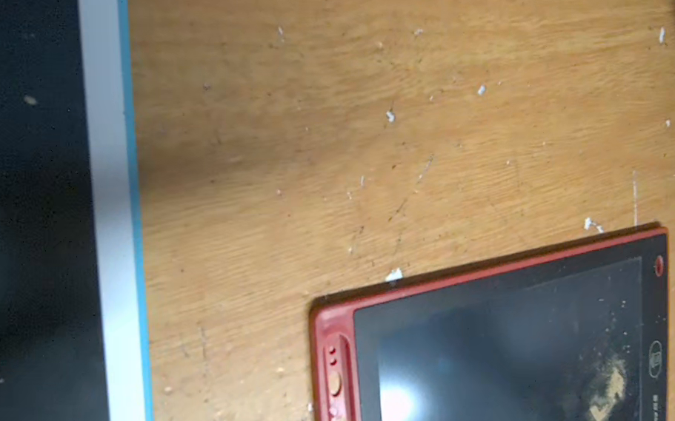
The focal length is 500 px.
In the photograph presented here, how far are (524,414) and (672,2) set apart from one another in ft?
0.748

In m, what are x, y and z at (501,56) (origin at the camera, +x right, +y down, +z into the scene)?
(0.071, -0.061, 0.209)

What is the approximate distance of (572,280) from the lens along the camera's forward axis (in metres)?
0.235

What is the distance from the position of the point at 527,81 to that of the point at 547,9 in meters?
0.033

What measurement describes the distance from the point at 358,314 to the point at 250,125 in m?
0.072

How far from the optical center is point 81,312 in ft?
0.462

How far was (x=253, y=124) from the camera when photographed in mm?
162

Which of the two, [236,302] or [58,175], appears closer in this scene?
[58,175]

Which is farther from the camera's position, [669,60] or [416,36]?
[669,60]

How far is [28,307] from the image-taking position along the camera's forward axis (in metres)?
0.136

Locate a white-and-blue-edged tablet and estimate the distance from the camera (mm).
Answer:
[109,177], 143 mm

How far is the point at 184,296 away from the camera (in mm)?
156

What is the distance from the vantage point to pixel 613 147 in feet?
0.816

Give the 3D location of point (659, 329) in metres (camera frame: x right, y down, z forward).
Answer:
(0.190, 0.066, 0.272)

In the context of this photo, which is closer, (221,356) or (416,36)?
(221,356)

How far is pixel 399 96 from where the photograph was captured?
0.612ft

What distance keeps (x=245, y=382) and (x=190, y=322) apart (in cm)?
2.7

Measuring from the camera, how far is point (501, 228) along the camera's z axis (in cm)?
21.4
